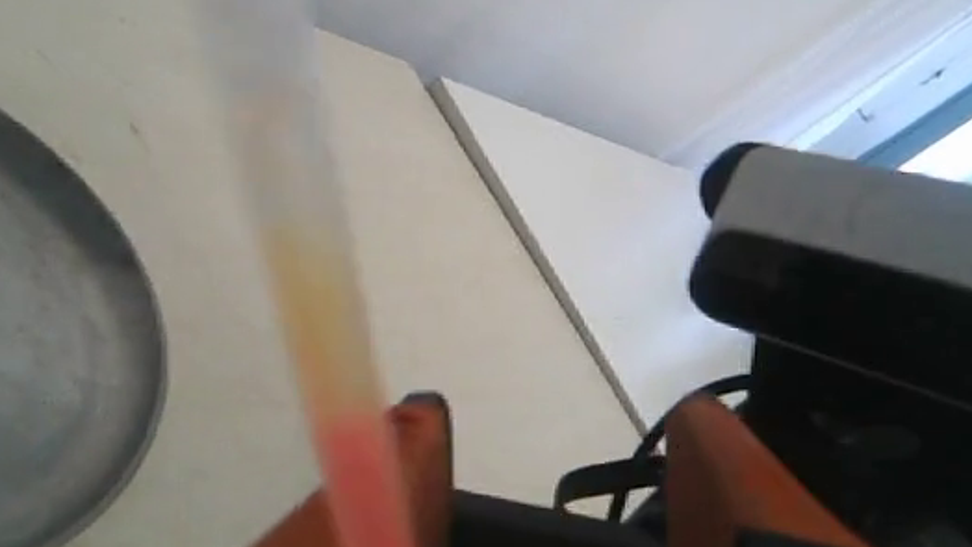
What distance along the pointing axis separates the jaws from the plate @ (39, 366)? Around 24.5 centimetres forward.
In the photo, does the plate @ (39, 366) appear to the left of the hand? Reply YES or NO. YES
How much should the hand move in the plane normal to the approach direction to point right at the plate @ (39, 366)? Move 22.3 centimetres left and 12.7 centimetres down.
